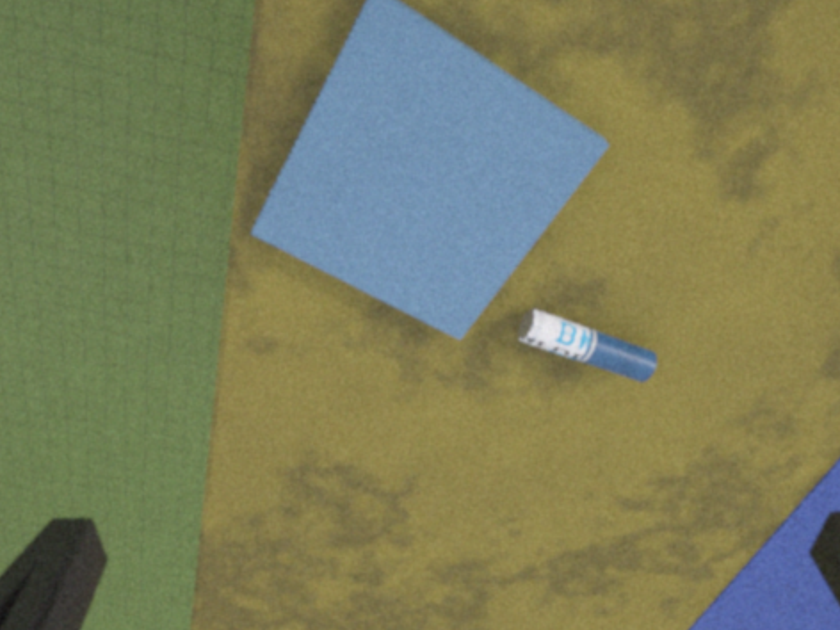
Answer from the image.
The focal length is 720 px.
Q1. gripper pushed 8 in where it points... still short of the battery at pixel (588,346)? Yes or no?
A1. no

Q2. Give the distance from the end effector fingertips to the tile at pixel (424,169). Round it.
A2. about 5 in

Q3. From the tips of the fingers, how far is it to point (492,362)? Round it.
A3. about 5 in

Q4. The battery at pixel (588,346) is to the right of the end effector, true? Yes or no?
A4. yes

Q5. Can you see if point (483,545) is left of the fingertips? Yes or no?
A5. no

